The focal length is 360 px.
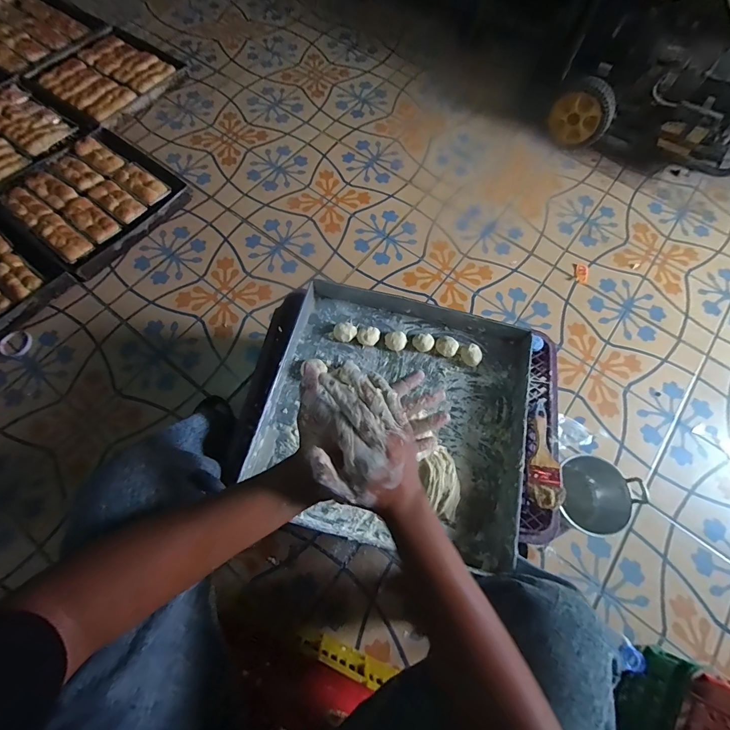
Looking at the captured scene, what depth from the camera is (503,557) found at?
59.5cm

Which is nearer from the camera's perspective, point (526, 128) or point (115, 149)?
point (115, 149)

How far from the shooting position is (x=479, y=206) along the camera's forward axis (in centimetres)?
124.8

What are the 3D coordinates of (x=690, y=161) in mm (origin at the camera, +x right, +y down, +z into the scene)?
(1165, -731, 1281)

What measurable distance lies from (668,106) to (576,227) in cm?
49.8

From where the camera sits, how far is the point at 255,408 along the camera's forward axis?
70.7 cm

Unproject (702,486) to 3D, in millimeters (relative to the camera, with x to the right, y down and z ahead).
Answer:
(865, 312, 940)

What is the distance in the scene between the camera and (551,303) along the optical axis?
1136mm

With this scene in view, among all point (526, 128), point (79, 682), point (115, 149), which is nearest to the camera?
point (79, 682)

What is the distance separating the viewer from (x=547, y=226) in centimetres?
122.7

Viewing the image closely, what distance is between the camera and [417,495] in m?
0.38

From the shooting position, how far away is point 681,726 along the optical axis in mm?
643

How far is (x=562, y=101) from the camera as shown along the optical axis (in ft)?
4.20

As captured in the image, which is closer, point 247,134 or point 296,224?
point 296,224

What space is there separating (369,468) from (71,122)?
167.0cm

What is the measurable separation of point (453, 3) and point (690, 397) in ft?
5.93

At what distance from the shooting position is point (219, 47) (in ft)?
5.05

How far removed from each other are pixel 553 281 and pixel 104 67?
73.11 inches

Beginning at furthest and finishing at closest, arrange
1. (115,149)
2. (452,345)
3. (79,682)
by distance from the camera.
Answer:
(115,149) → (452,345) → (79,682)

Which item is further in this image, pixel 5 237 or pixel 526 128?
pixel 526 128

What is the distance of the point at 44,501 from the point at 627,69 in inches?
87.24

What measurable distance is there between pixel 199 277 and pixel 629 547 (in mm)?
1395

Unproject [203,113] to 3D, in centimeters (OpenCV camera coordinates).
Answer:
(-64.9, -101.4, 140.6)
